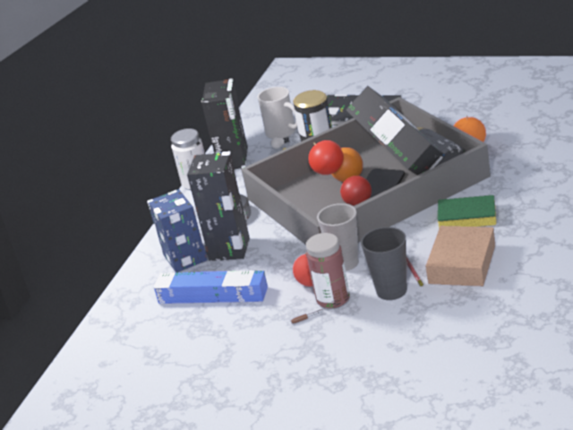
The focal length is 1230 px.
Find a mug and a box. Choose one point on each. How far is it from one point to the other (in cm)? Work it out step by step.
Mug: at (277, 112), depth ≈ 271.4 cm
Box: at (211, 287), depth ≈ 224.6 cm
Difference in the image plane ≈ 37.7 cm
Depth difference = 271.4 − 224.6 = 46.8 cm
Total distance = √(difference in the image plane² + depth difference²) = √(37.7² + 46.8²) = 60.1 cm
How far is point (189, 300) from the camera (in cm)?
227.5
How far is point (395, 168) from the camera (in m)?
2.545
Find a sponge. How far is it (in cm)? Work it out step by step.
Location: (467, 211)
Opposite edges: (438, 214), (495, 209)
Size in pixels = √((495 − 438)² + (214 − 209)²) = 57 px
Physical size ≈ 10.7 cm
Distance = focal length × physical size / size in pixels = 1230 × 10.7 / 57 = 230.9 cm
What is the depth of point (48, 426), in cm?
205.3
